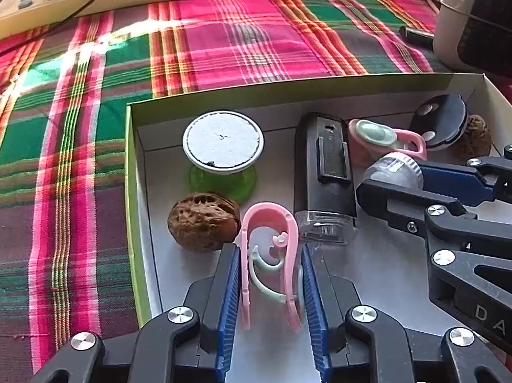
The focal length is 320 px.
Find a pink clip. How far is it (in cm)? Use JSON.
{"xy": [270, 215], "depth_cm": 13.2}
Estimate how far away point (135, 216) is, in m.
0.117
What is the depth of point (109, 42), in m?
0.234
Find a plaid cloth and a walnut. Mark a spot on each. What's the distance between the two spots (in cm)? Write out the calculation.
Plaid cloth: pixel (11, 262), depth ≈ 12.0 cm
Walnut: pixel (204, 222), depth ≈ 12.2 cm
Offset across the image ≈ 10.8 cm
Depth offset = 12.2 − 12.0 = 0.2 cm
Straight-line distance = √(offset across the image² + depth offset²) = √(10.8² + 0.2²) = 10.8 cm
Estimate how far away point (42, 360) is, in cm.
9.7
